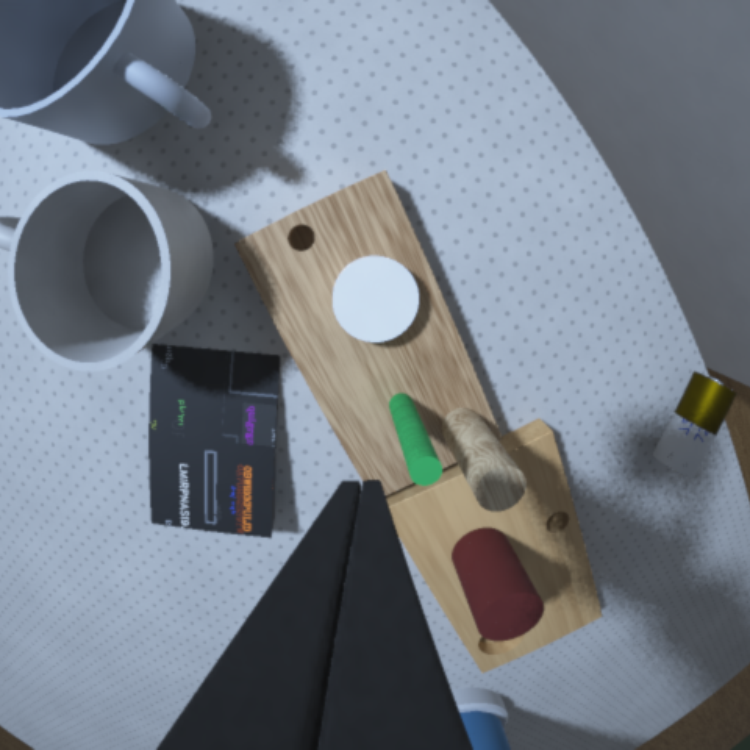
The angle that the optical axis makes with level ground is 72°.
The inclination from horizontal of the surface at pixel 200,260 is 89°.
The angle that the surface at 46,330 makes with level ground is 90°.
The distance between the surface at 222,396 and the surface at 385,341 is 88 mm.
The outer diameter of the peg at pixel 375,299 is 37 mm.
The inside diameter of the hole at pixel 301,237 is 12 mm.
